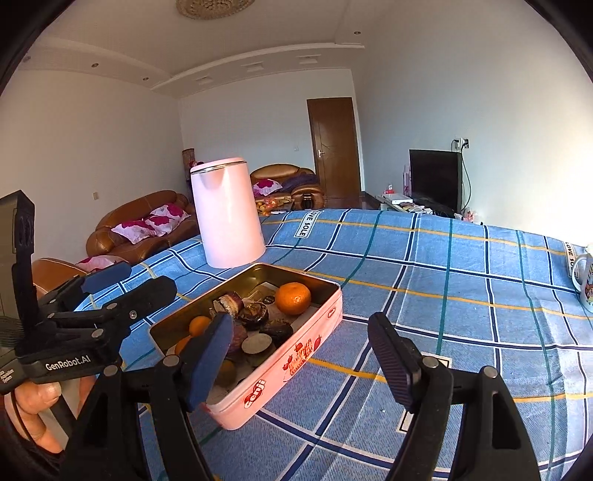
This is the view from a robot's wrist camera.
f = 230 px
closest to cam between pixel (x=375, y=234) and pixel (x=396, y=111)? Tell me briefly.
Measured from the camera, the closer of pixel (x=375, y=234) and pixel (x=396, y=111) is pixel (x=375, y=234).
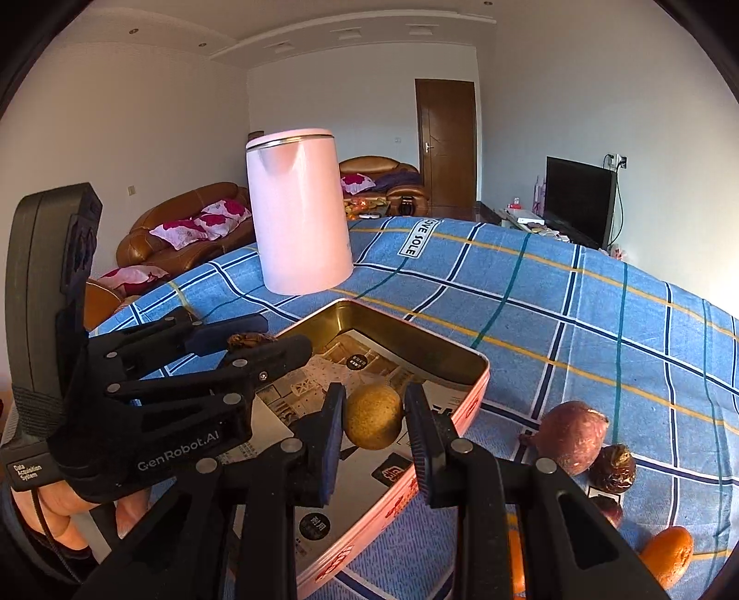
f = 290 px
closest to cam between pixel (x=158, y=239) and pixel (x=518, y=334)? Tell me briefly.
Measured from the camera, the closer of pixel (x=158, y=239) and pixel (x=518, y=334) is pixel (x=518, y=334).
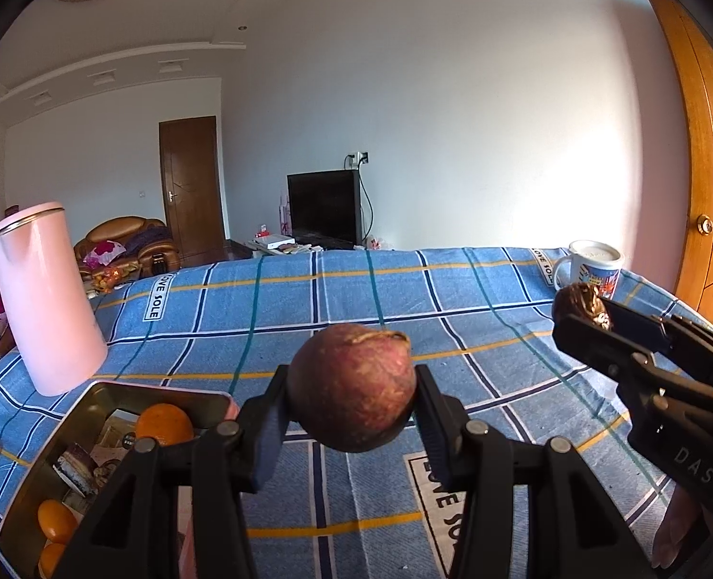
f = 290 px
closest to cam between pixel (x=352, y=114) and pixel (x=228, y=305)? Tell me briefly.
Measured from the camera, the closer of pixel (x=352, y=114) and pixel (x=228, y=305) is pixel (x=228, y=305).
